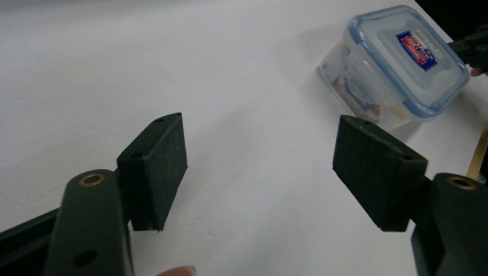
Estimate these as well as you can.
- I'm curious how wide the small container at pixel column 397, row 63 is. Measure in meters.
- 0.088 meters.
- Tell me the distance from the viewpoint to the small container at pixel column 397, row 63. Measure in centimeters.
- 17.9 centimeters.
